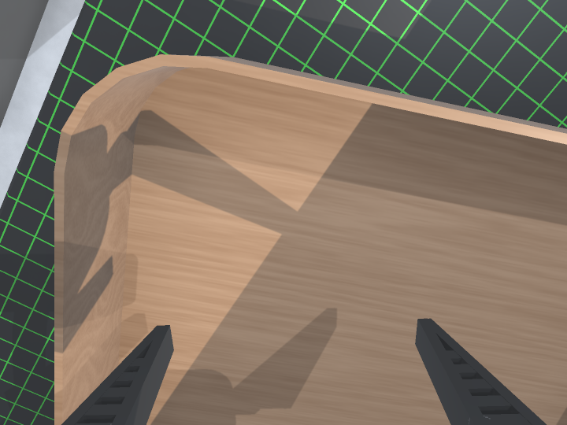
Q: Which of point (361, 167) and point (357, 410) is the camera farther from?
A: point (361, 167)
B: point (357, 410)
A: B
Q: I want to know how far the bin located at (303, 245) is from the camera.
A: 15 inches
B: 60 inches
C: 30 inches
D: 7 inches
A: D
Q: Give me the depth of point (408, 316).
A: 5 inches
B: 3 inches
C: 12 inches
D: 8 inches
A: D
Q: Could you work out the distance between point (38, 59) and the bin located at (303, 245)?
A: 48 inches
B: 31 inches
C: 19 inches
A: B
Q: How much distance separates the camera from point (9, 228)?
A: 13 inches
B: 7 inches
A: B
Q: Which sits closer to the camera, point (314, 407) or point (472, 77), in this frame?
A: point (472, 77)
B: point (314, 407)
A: A
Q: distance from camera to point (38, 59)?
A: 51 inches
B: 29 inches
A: B
